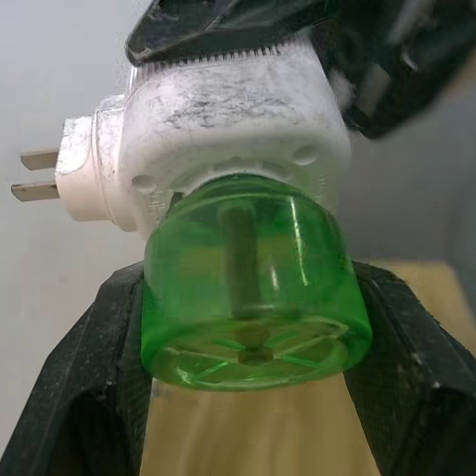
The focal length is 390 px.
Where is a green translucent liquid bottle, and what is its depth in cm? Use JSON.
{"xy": [254, 306], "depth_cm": 6.1}
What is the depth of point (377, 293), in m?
0.070
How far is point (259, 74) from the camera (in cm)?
7.4
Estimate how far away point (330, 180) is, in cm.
8.1
